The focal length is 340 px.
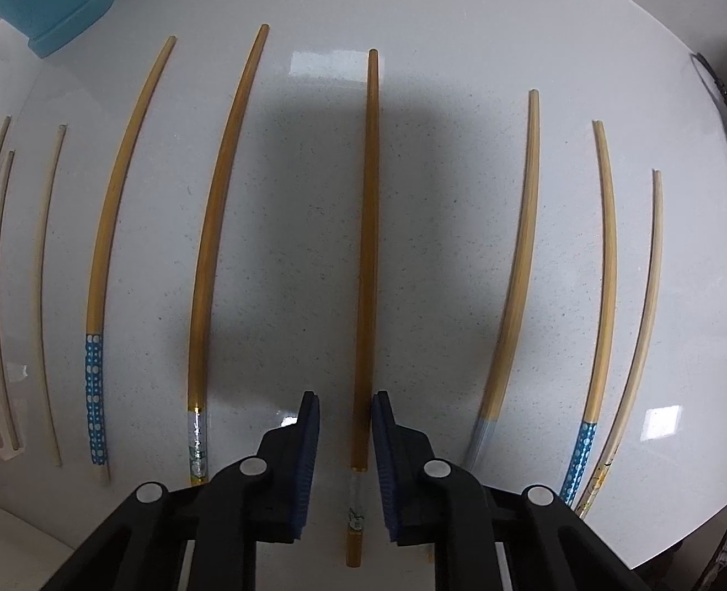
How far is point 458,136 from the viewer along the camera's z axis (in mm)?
116

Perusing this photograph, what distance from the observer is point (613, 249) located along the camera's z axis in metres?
0.125

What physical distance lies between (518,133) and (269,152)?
99 mm

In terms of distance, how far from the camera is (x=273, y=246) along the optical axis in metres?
0.112

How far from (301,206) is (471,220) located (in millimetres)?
60

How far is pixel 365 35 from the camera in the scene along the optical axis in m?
0.112

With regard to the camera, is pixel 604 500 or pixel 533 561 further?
pixel 604 500

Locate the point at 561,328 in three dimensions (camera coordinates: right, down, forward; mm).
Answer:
(82, 12, 123)

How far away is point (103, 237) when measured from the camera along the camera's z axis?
0.347 feet

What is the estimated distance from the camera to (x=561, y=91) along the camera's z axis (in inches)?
4.77

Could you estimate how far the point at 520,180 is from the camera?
119 millimetres

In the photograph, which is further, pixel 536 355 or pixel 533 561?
pixel 536 355

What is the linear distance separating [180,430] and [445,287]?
116 mm

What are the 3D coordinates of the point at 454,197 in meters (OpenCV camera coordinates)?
(0.033, -0.036, 0.117)

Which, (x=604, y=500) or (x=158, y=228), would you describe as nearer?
(x=158, y=228)

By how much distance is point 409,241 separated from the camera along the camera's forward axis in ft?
0.380

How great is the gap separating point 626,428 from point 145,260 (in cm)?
23.8

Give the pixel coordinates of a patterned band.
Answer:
(356, 517)

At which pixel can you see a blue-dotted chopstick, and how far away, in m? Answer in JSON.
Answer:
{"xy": [95, 391], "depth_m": 0.107}
